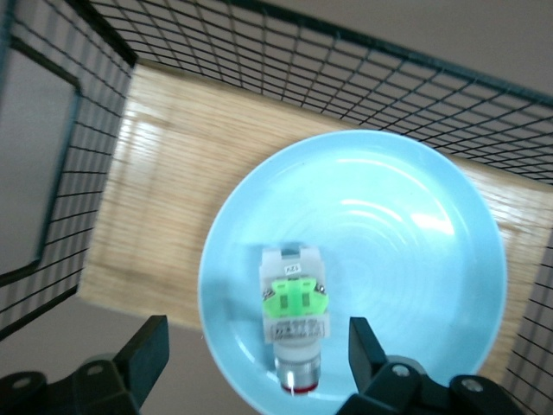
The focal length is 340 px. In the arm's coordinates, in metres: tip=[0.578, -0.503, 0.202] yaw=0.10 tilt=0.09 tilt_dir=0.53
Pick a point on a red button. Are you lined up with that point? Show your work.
Red button: pixel (294, 324)
Where the gripper would land: (257, 308)
Offset right in the picture ≈ 0.020 m
Offset up in the picture ≈ -0.001 m
Picture right, in the arm's axes = (cos(yaw), sin(yaw)) = (cos(0.10), sin(0.10)) = (0.995, 0.100)
Picture up, in the arm's axes = (-sin(yaw), cos(yaw)) = (-0.100, 0.995)
Move = offset right × picture right + offset up × picture up = 0.020 × (0.995, 0.100) + (-0.001) × (-0.100, 0.995) = (0.020, 0.001) m
Goal = tip + move = (0.578, -0.503) + (0.020, 0.001) = (0.598, -0.502) m
Length of the move = √(0.020² + 0.001²) = 0.02002 m
Lined up (within 0.02 m)? 0.02002 ≥ 0.02, so no
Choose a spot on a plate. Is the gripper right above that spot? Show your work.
Plate: pixel (414, 260)
Where the gripper would land: (257, 308)
Offset right in the picture ≈ 0.100 m
Offset up in the picture ≈ 0.027 m
Picture right, in the arm's axes = (cos(yaw), sin(yaw)) = (cos(0.10), sin(0.10)) = (0.995, 0.100)
Picture up, in the arm's axes = (-sin(yaw), cos(yaw)) = (-0.100, 0.995)
Move = offset right × picture right + offset up × picture up = 0.100 × (0.995, 0.100) + 0.027 × (-0.100, 0.995) = (0.097, 0.037) m
Goal = tip + move = (0.578, -0.503) + (0.097, 0.037) = (0.675, -0.466) m
Length of the move = √(0.097² + 0.037²) = 0.104 m
Lined up (within 0.02 m)? 0.104 ≥ 0.02, so no
